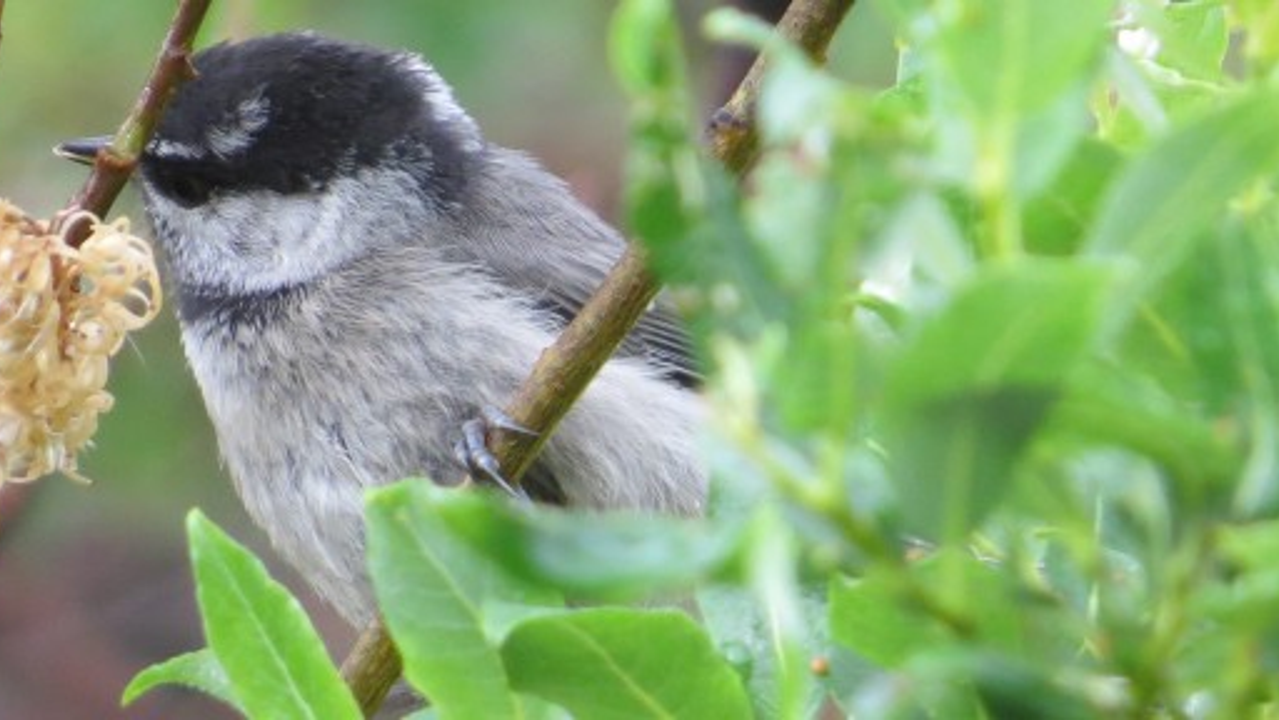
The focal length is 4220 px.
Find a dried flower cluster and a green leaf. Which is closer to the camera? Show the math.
Dried flower cluster: pixel (36, 338), depth ≈ 37.8 cm
Green leaf: pixel (588, 546), depth ≈ 28.5 cm
Comparison: 28.5 < 37.8
Answer: green leaf
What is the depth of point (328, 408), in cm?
55.5
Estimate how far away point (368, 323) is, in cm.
56.2
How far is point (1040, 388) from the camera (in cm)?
28.2
